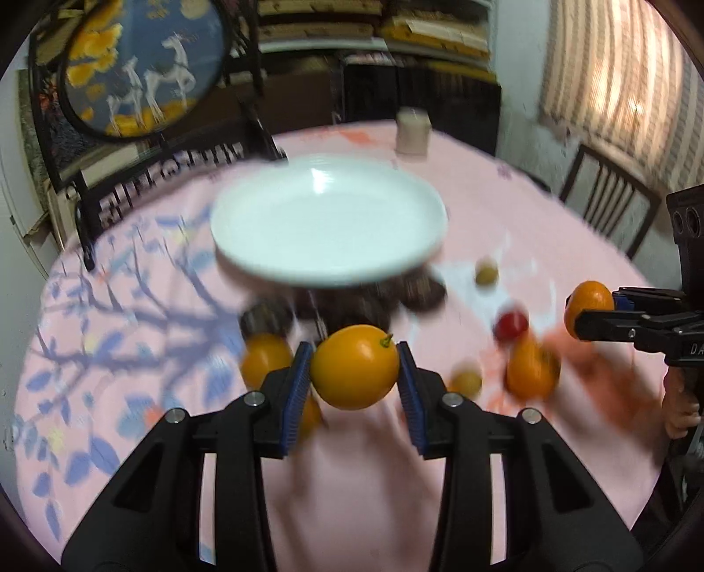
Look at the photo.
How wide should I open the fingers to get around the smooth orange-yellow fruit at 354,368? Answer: 3.7 centimetres
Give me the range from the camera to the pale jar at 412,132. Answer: 43.8 centimetres
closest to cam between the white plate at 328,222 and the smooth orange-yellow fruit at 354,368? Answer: The smooth orange-yellow fruit
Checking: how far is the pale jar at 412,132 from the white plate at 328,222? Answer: 28.3 centimetres
